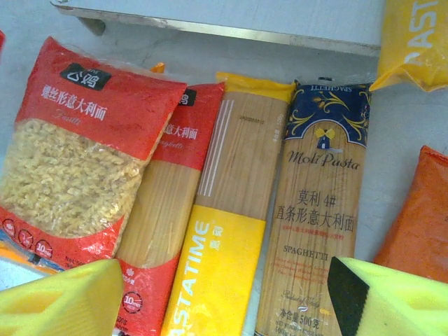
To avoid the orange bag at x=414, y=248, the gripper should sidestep left.
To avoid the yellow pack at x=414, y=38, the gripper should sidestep left.
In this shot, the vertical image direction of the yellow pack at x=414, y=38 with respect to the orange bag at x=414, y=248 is up.
